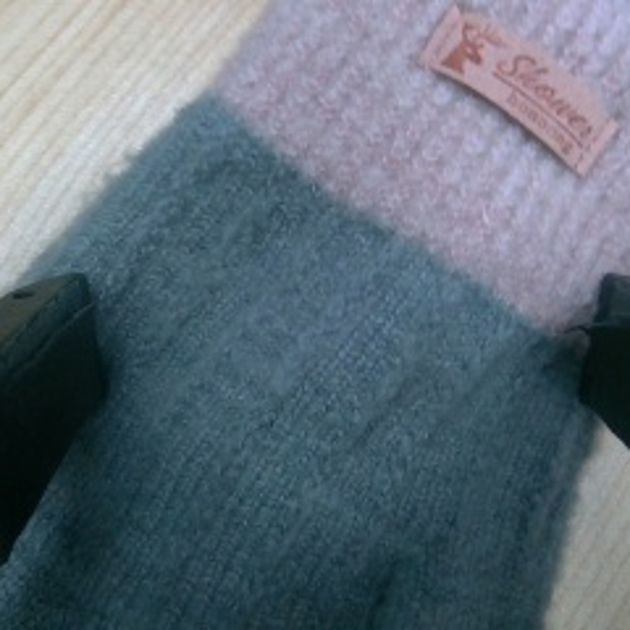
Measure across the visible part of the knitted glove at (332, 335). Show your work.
Physical span: about 10.0 cm
Edges: (80, 224), (587, 448)
Span in pixels = sqrt((587 - 80)^2 + (448 - 224)^2) = 554 px
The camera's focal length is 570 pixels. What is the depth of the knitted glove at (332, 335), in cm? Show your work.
Depth = focal length * physical span / span in pixels = 570 * 10.0 / 554 = 10.3 cm
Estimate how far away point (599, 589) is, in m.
0.106
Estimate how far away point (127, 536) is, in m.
0.090
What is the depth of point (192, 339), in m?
0.096
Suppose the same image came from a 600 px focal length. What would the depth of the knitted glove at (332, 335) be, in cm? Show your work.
Depth = focal length * physical span / span in pixels = 600 * 10.0 / 554 = 10.8 cm
